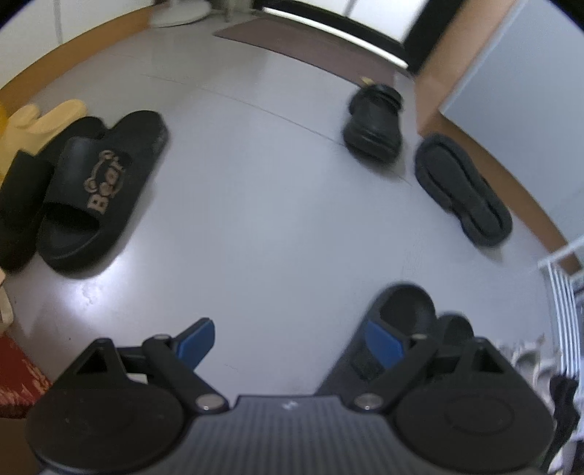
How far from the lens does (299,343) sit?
0.30 meters

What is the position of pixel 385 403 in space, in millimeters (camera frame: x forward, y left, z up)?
(60, -25, -38)

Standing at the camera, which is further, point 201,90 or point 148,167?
point 201,90

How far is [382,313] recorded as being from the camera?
0.30 metres

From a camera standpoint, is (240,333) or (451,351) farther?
(240,333)

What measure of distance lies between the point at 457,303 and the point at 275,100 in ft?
1.70

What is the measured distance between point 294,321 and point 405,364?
0.24m

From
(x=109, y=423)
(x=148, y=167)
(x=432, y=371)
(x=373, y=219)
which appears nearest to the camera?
(x=109, y=423)

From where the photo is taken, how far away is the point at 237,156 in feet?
1.29

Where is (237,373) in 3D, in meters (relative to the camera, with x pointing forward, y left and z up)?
(0.268, 0.057, -0.126)

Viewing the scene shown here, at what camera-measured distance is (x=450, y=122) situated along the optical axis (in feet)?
1.70

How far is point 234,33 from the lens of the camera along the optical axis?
2.063ft

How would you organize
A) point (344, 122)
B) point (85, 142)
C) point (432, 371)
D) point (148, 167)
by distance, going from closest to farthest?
point (432, 371), point (85, 142), point (148, 167), point (344, 122)

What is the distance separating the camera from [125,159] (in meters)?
0.27

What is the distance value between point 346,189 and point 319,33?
2.809 feet

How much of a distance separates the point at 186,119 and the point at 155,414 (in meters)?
0.47

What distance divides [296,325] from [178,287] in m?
0.14

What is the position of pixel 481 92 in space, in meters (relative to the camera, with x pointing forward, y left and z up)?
(0.406, -0.429, 0.366)

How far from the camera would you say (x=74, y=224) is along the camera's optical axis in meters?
0.25

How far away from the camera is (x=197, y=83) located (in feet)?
1.51

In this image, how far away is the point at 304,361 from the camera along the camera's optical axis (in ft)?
0.96

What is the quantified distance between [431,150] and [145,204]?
19.71 inches

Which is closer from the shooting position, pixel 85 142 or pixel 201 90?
pixel 85 142
